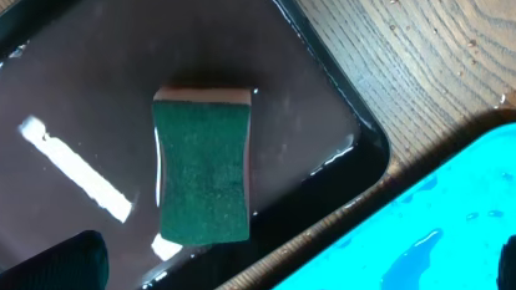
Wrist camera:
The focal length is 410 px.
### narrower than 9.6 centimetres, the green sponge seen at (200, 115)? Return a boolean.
true

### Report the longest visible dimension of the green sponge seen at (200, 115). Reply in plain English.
The real-world length of the green sponge seen at (200, 115) comes to approximately 93 millimetres.

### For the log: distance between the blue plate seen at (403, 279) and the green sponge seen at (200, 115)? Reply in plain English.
The straight-line distance between the blue plate seen at (403, 279) and the green sponge seen at (200, 115) is 200 millimetres.

